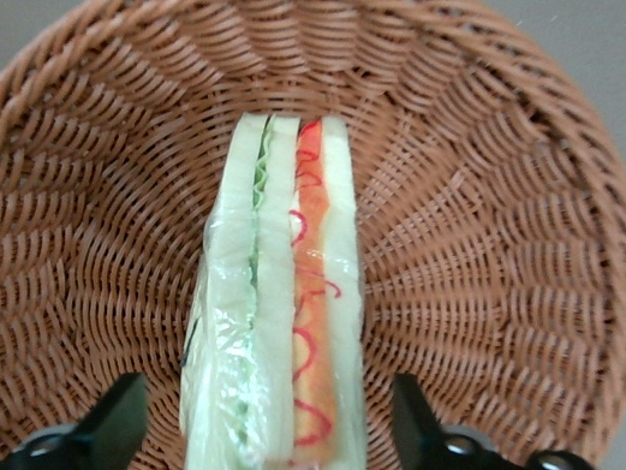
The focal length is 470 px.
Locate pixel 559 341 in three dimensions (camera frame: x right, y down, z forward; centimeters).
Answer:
(11.2, 4.9, 21.2)

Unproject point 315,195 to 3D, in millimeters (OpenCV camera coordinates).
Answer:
(1, -15, 175)

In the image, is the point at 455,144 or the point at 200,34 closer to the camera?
the point at 200,34

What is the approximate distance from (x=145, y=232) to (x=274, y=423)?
0.131 meters

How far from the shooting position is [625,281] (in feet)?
0.623

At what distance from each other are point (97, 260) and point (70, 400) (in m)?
0.071

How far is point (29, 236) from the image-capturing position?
207 millimetres

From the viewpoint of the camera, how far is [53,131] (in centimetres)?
18.7

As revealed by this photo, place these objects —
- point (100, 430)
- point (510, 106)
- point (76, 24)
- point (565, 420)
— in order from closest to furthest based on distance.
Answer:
point (100, 430) < point (76, 24) < point (510, 106) < point (565, 420)

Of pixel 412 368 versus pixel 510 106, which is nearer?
pixel 510 106

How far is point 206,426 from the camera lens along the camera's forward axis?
12.6 centimetres

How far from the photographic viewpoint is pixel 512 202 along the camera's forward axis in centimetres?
21.5

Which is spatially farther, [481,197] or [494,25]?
[481,197]

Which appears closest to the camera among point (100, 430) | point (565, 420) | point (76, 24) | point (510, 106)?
point (100, 430)

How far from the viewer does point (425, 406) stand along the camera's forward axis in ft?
0.416

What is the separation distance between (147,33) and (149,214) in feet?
0.275

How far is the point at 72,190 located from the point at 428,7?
0.563ft

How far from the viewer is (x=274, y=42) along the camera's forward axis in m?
0.190

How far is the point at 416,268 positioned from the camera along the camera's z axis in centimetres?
22.9

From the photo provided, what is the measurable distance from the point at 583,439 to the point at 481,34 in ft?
0.571

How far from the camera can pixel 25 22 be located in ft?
0.711

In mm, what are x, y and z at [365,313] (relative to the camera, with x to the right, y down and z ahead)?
(26, 38, 230)

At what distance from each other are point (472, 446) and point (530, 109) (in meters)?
0.131
